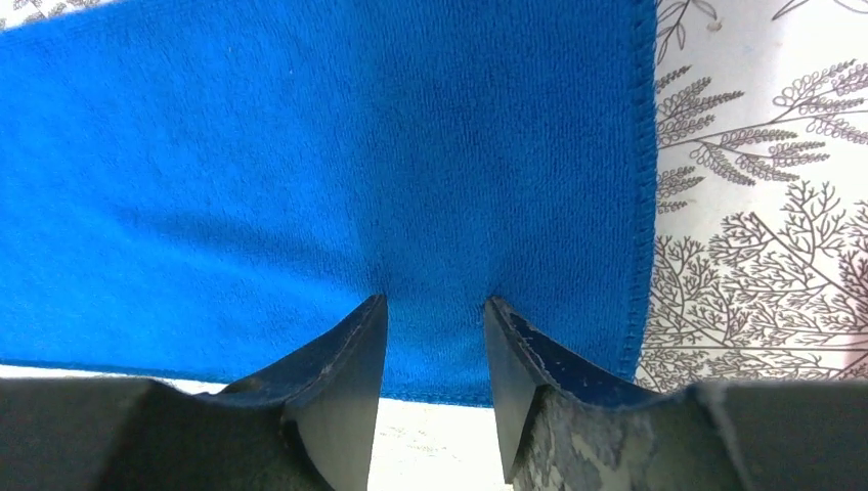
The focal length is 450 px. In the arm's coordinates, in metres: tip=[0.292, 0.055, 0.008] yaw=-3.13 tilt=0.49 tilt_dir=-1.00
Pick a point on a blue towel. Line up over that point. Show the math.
Blue towel: pixel (278, 159)
Spot straight below the gripper: (440, 292)
Gap right in the picture ~ -0.055 m
Gap up in the picture ~ 0.045 m
Picture right, in the arm's axes = (cos(yaw), sin(yaw)) = (cos(-3.13), sin(-3.13)) = (-1.000, -0.012)
Picture up, in the arm's axes = (-sin(yaw), cos(yaw)) = (0.012, -1.000)
Move = gap right * picture right + gap up * picture up = -0.055 * (-1.000, -0.012) + 0.045 * (0.012, -1.000) = (0.056, -0.044) m
New position = tip + move = (0.292, 0.055) + (0.056, -0.044) = (0.348, 0.011) m
Length of the move = sqrt(0.056**2 + (-0.044)**2) = 0.071 m
Already lined up (within 0.02 m)? 0.071 >= 0.02, so no
